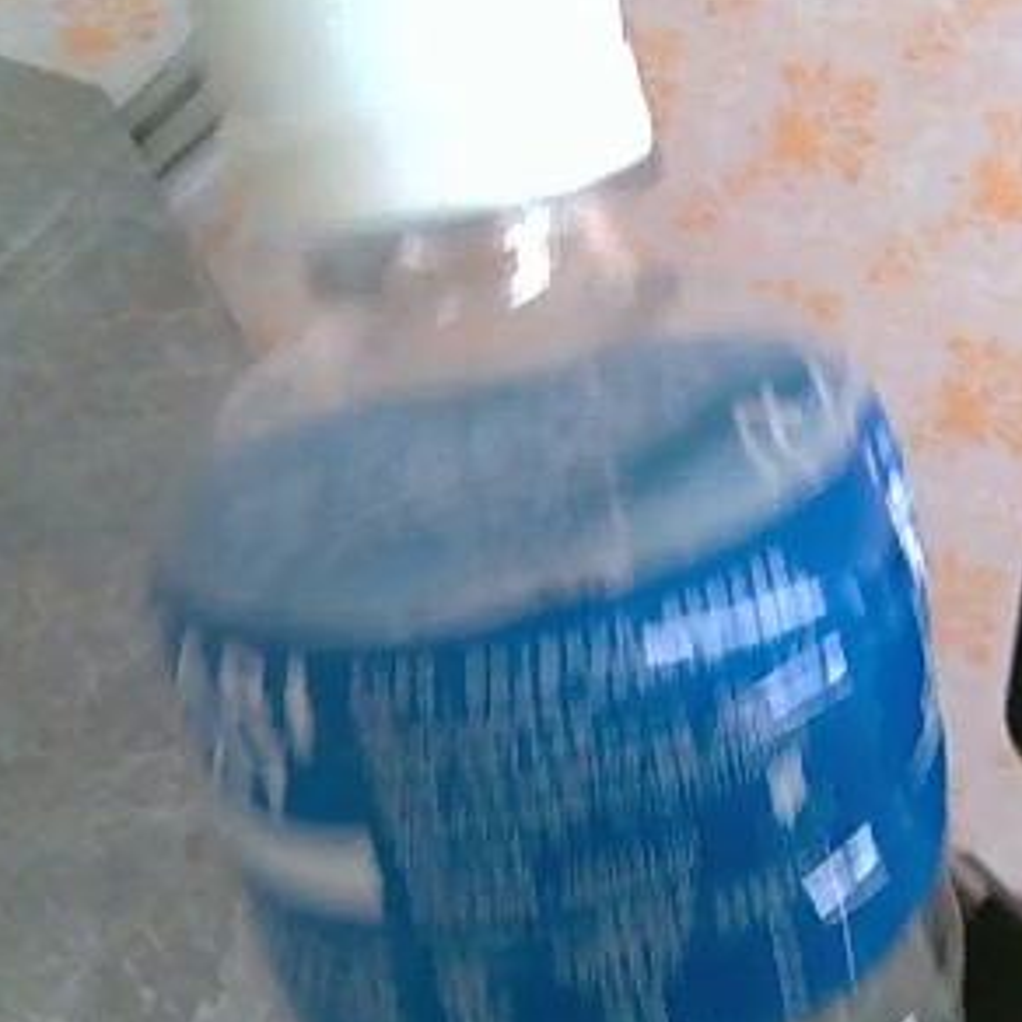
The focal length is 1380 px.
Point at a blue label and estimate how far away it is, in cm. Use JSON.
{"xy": [575, 845], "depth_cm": 9.7}
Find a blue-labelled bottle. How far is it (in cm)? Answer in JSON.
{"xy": [544, 610], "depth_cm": 9.0}
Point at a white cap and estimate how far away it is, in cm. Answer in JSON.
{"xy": [414, 33], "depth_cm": 8.9}
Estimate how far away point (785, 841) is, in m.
0.10
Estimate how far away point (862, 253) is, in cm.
60.0
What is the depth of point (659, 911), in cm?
10.1
